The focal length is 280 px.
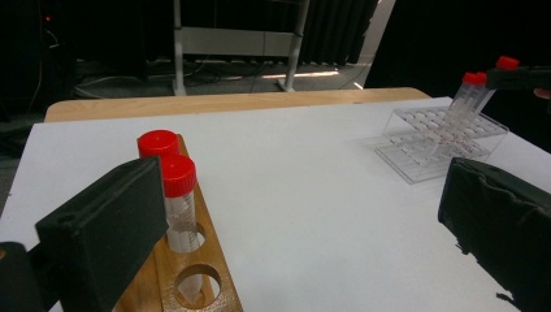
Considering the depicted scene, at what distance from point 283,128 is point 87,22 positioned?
1.687 meters

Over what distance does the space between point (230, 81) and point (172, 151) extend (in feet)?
6.420

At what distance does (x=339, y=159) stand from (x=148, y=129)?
263 millimetres

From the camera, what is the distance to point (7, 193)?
3.222 feet

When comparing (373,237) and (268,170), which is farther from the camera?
(268,170)

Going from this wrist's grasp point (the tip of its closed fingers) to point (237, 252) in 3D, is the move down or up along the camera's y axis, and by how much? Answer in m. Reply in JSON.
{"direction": "down", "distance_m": 0.079}

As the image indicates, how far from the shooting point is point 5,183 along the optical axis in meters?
1.011

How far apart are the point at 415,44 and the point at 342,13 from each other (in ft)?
3.976

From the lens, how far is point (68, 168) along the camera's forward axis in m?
0.298

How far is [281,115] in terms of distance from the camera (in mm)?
470

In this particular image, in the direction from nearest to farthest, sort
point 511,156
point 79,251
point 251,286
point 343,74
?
point 79,251 → point 251,286 → point 511,156 → point 343,74

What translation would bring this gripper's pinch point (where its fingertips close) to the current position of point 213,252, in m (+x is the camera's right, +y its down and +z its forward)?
(-0.043, 0.045, 0.040)

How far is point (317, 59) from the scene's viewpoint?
2.534 metres

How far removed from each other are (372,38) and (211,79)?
64.23 inches

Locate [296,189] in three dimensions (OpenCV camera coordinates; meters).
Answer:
(0.025, 0.038, 0.334)

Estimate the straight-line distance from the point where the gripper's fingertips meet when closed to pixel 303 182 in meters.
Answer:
0.233

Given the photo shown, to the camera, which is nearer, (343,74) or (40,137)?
(40,137)

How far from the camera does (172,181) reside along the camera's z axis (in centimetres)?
13.0

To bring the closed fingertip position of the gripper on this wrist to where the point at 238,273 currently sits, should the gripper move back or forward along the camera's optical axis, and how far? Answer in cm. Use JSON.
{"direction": "forward", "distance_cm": 12.4}

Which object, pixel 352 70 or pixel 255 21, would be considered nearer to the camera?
pixel 255 21

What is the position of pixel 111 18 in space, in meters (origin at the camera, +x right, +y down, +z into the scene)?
(-0.854, -0.716, 1.453)

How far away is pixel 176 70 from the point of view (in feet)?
5.414

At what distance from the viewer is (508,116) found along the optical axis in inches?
37.15

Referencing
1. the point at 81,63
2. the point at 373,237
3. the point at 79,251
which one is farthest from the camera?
the point at 81,63

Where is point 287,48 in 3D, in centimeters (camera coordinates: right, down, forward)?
(8.2, -72.4, 189.1)

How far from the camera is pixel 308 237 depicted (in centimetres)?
28.0

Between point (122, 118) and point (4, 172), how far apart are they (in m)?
1.053
